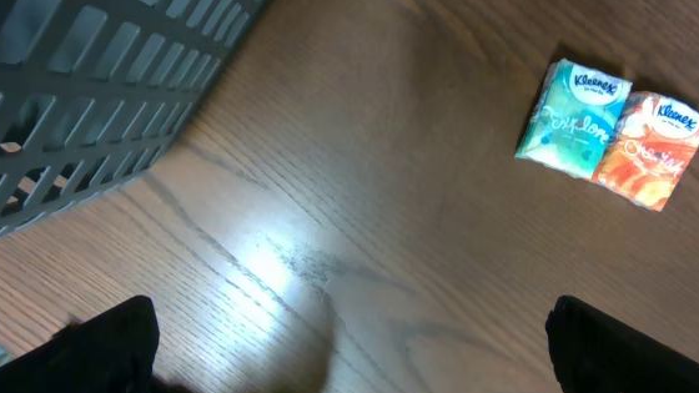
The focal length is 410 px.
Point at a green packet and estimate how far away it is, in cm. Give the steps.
Position in the image: (583, 97)
Edges: (555, 168), (592, 69)
Apparent size = √((592 − 555)² + (168 − 69)²) = 106 px
Real size ≈ 7.3 cm
Distance = focal length × real size ÷ apparent size = 410 × 7.3 ÷ 106 = 28.2 cm
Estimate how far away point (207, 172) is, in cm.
33.4
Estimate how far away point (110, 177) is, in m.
0.255
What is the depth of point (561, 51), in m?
0.307
